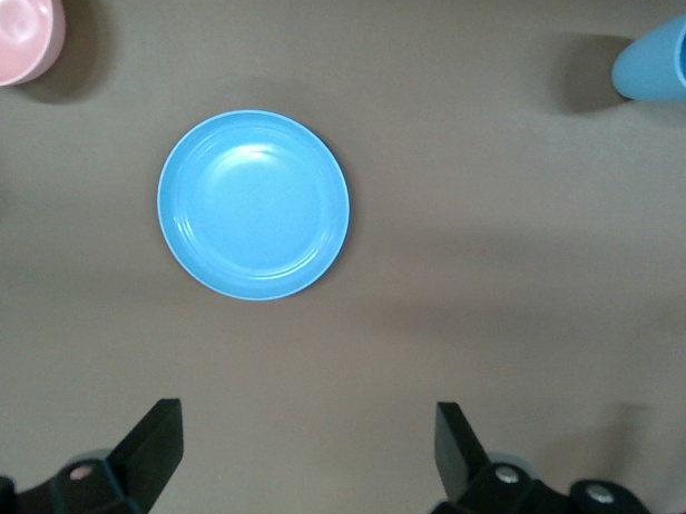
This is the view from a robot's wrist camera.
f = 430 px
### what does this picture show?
It's a top-down view of a blue plate on a bare greyish surface, with a pink dish and a blue cup-like item cut off at the top corners and a black gripper at the bottom.

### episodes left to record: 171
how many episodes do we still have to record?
171 episodes

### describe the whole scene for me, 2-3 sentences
A round blue plate sits on a plain greyish-beige surface, seen from above. Part of a pink bowl or cup shows at the top left, and part of a blue cup-like object shows at the top right. Two black gripper fingers reach in from the bottom edge.

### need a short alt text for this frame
Blue plate on a plain surface between a pink dish and a blue cup-like object, with black gripper fingers below.

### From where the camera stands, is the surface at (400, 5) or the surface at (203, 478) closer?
The surface at (400, 5).

